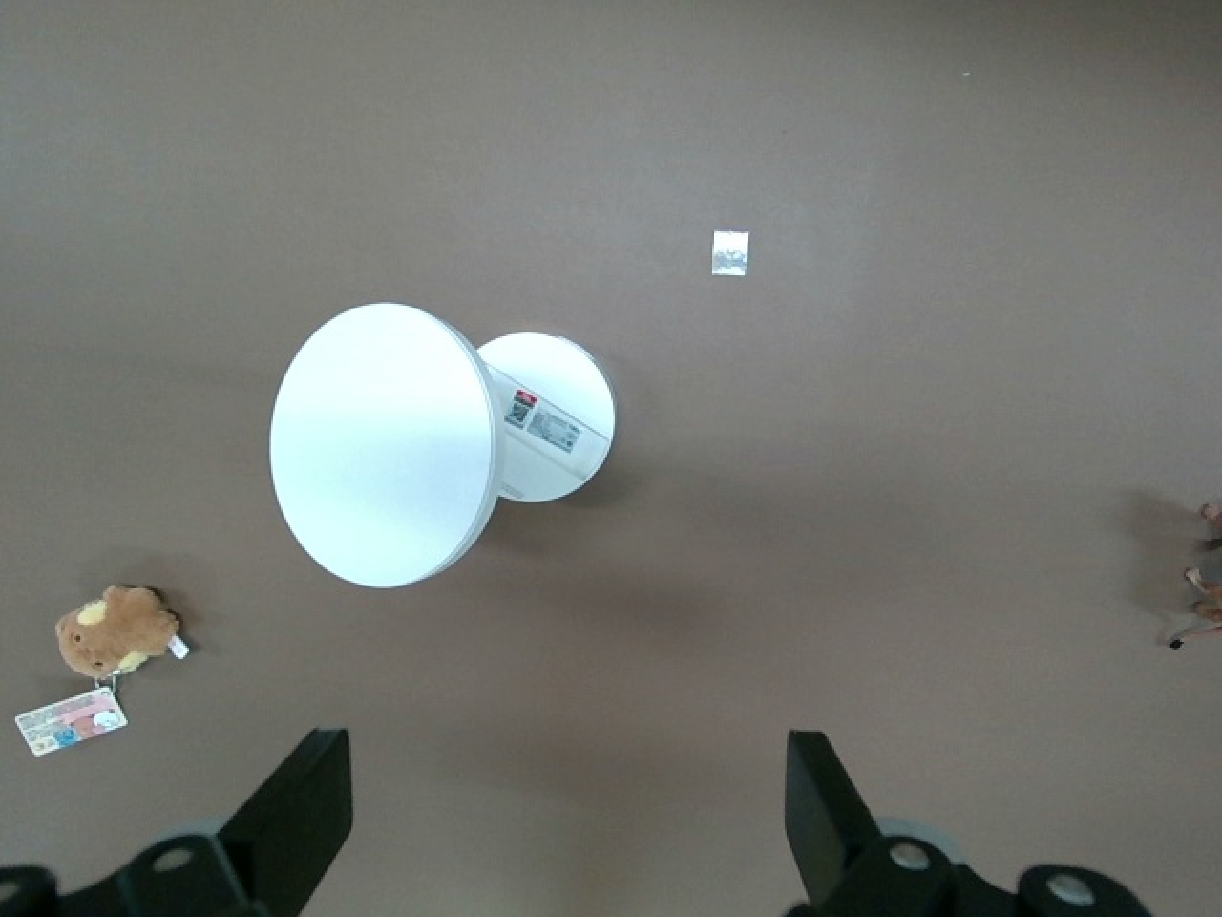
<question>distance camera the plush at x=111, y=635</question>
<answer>55.4 cm</answer>
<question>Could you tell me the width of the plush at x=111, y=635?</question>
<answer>5.8 cm</answer>
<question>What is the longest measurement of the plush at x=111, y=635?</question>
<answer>8.2 cm</answer>
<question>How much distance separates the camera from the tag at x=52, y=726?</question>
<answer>60.2 cm</answer>
